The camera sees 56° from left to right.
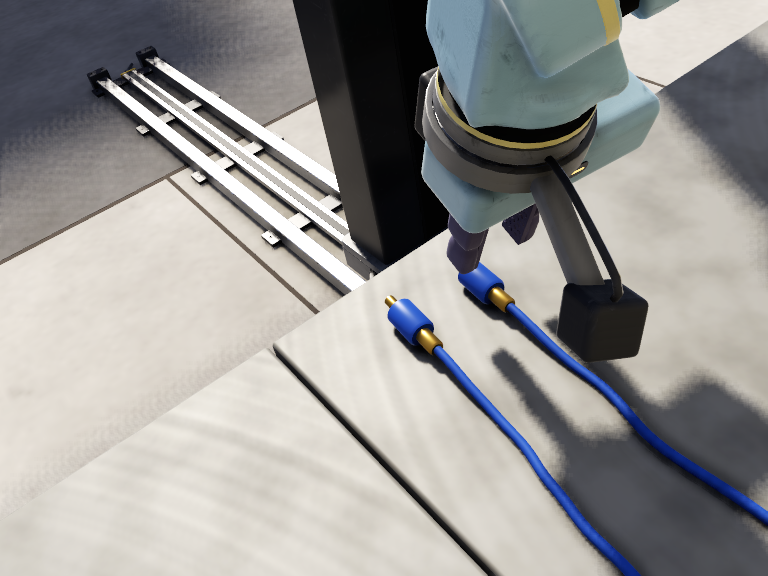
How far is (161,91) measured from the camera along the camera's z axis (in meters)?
2.532

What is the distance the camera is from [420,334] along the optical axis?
0.395 m

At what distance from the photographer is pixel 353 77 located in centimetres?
107.3

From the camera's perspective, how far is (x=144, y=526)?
0.350m

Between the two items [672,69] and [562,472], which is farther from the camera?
[672,69]

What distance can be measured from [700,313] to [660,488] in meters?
0.113

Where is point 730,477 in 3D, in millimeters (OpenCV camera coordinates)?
(155, 85, 321)

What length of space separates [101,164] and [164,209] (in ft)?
1.311

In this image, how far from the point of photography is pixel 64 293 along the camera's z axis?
1.843 metres

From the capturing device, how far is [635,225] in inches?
17.70

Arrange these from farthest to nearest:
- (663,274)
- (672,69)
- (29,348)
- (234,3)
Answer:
(234,3)
(672,69)
(29,348)
(663,274)

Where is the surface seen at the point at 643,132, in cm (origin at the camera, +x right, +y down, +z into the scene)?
(11.9, -7.1, 33.0)

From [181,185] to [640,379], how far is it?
6.343 feet

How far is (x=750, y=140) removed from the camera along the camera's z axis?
49.3cm

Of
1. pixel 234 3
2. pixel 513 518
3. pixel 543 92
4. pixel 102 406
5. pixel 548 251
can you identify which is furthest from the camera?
pixel 234 3

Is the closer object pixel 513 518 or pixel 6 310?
pixel 513 518

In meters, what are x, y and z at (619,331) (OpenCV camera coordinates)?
(0.084, 0.016, 0.258)

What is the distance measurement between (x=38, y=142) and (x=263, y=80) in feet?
2.607

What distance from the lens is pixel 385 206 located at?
1.248 metres

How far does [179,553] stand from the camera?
336mm

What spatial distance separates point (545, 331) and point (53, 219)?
201.3cm

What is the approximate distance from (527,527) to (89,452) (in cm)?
133.8

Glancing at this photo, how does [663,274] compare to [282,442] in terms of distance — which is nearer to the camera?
[282,442]
